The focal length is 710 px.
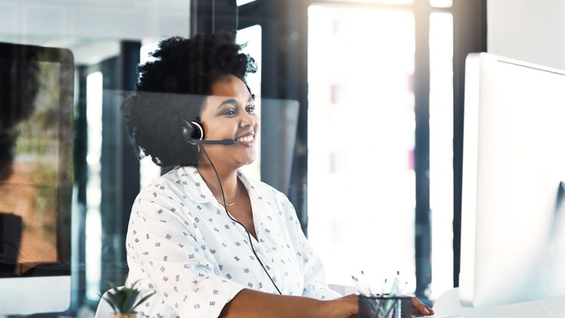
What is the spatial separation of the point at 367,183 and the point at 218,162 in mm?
1233

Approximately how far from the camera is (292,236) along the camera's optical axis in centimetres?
213

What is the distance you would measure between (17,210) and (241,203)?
90 centimetres

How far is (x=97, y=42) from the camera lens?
2.66 meters

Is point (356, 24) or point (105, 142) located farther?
point (356, 24)

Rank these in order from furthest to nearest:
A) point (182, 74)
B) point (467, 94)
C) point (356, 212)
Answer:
1. point (356, 212)
2. point (182, 74)
3. point (467, 94)

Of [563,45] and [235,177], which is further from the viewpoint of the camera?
[563,45]

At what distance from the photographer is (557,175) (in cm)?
121

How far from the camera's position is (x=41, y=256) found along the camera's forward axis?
2.47 m

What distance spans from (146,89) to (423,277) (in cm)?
161

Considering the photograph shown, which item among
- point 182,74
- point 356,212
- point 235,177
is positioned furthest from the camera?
point 356,212

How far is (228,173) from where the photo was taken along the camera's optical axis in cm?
215

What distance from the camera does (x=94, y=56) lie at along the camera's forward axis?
8.66 feet

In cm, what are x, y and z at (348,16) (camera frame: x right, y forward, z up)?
(30, 326, 65)

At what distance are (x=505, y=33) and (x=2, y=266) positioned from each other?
8.20 feet

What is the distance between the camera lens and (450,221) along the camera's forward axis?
346 cm

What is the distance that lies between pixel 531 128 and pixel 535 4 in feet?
8.43

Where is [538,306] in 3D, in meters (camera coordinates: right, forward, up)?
(0.72, 2.00, -0.41)

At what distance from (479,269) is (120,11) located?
202cm

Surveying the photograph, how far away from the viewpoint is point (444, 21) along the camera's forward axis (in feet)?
11.4

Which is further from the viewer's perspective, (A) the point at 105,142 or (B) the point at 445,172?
(B) the point at 445,172

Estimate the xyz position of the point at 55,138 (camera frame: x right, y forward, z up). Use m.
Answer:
(-0.81, 2.55, 0.07)

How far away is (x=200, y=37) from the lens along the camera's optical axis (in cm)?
267
